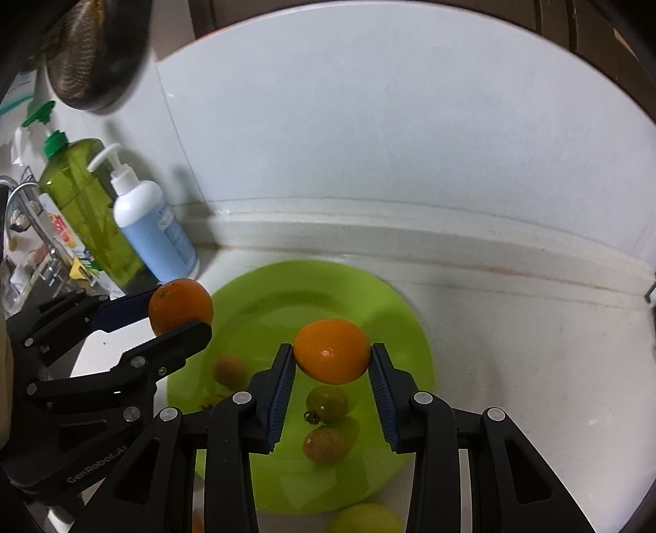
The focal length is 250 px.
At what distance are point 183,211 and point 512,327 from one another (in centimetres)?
40.7

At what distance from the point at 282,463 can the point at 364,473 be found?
59 millimetres

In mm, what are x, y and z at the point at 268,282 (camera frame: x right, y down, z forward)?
(-61, 1, 238)

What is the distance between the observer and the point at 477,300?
221 millimetres

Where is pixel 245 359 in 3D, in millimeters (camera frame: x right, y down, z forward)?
(-74, 67, 203)

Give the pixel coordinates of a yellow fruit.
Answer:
(365, 519)

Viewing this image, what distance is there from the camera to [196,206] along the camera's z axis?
0.913 ft

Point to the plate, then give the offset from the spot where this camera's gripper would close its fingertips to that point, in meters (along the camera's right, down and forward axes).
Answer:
(377, 295), offset (0.039, -0.025, 0.085)

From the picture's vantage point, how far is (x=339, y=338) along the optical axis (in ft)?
0.352

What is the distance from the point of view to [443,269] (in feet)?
0.819

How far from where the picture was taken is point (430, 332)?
0.207m

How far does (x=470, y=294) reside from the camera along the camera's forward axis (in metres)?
0.226

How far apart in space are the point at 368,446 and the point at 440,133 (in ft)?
0.783

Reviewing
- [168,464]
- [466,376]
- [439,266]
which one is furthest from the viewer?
[439,266]

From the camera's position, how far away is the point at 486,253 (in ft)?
0.741

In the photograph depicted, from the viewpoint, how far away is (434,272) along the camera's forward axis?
0.815ft

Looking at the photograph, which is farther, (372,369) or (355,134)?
(355,134)

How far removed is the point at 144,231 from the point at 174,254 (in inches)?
1.82

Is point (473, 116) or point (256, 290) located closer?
point (473, 116)
